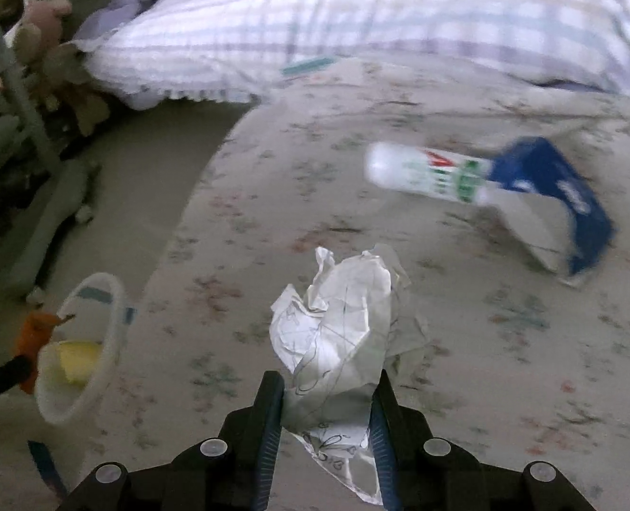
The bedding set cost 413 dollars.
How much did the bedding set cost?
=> The bedding set cost 413 dollars.
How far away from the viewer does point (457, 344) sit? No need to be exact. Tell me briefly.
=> The camera is 17cm from point (457, 344).
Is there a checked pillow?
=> Yes, there is a checked pillow at the top.
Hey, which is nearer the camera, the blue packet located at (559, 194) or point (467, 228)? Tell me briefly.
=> The blue packet located at (559, 194) is the nearer one.
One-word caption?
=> Tidying
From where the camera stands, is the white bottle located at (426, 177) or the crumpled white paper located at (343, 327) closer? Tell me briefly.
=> The crumpled white paper is closer.
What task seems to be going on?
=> Picking up trash from a bed
